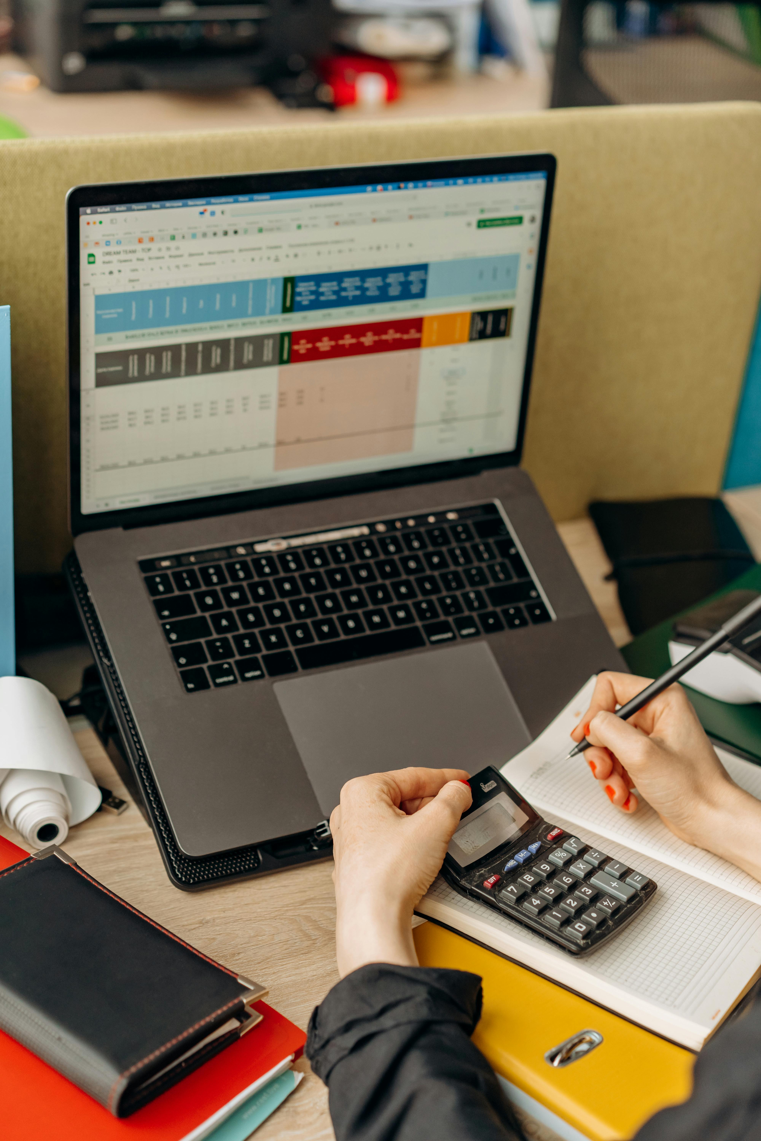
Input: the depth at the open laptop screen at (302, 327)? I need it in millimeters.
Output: 1076 millimeters
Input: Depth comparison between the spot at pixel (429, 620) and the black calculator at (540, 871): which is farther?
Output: the spot at pixel (429, 620)
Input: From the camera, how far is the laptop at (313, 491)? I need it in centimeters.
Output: 113.3 centimeters
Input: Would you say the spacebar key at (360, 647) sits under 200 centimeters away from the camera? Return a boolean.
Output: true
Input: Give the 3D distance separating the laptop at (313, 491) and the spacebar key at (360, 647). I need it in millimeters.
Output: 125 millimeters
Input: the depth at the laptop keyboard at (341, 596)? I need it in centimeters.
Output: 109.2 centimeters
